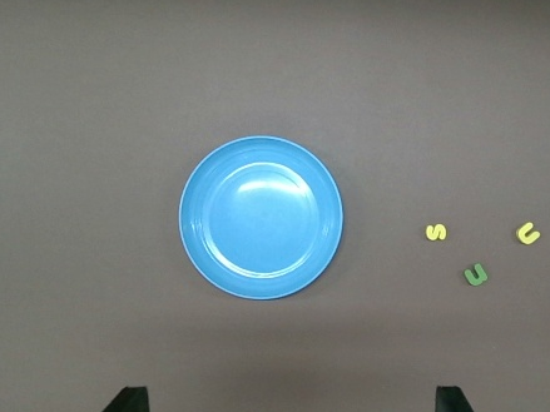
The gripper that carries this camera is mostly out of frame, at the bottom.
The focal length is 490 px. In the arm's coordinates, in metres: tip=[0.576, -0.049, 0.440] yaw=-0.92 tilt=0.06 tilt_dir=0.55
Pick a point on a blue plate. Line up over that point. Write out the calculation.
Blue plate: pixel (261, 211)
Spot straight below the gripper: (315, 254)
Offset right in the picture ≈ -0.067 m
Offset up in the picture ≈ 0.054 m
Picture right, in the arm's axes = (cos(yaw), sin(yaw)) = (cos(-0.92), sin(-0.92)) = (0.606, -0.796)
Picture up, in the arm's axes = (-sin(yaw), cos(yaw)) = (0.796, 0.606)
Move = offset right × picture right + offset up × picture up = -0.067 × (0.606, -0.796) + 0.054 × (0.796, 0.606) = (0.002, 0.086) m
New position = tip + move = (0.576, -0.049) + (0.002, 0.086) = (0.578, 0.037) m
Distance to move = √(0.002² + 0.086²) = 0.086 m
Lined up before moving (within 0.02 m)? 0.086 ≥ 0.02, so no
